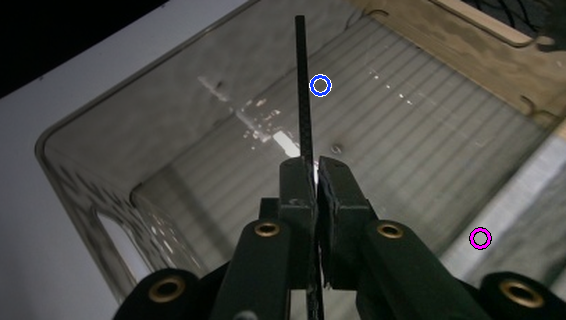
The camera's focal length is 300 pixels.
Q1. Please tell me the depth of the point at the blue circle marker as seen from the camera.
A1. 23.0 cm

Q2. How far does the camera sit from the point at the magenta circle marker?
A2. 17.6 cm

